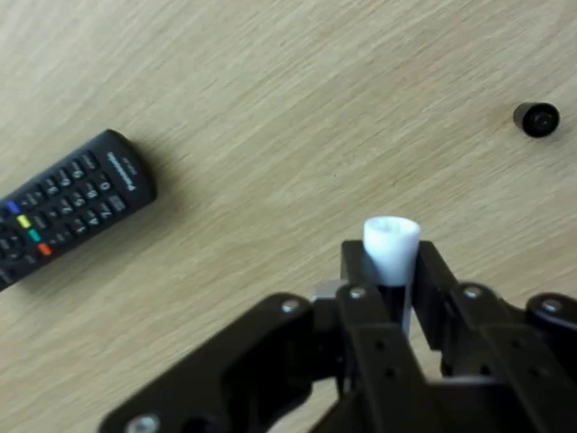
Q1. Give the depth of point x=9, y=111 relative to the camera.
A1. 31.5 cm.

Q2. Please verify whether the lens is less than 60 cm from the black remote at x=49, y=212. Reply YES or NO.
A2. YES.

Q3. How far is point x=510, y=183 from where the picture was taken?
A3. 27.7 cm.

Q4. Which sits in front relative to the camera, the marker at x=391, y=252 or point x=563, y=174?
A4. The marker at x=391, y=252.

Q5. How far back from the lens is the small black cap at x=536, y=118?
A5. 23.7 cm.

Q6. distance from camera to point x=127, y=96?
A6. 29.8 cm.

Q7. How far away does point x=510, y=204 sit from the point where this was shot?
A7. 28.0 cm.

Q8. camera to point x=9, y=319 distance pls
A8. 36.8 cm.

